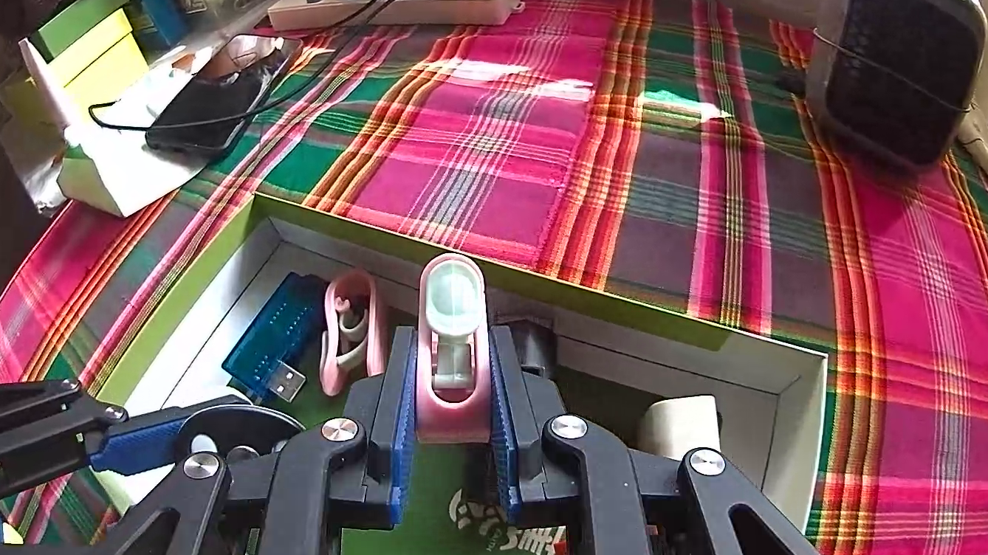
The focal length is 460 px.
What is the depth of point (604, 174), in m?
0.219
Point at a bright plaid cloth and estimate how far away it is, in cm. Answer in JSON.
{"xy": [619, 143], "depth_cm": 23.2}
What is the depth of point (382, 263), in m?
0.183
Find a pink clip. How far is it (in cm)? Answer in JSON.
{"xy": [451, 416], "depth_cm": 10.2}
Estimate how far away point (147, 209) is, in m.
0.271
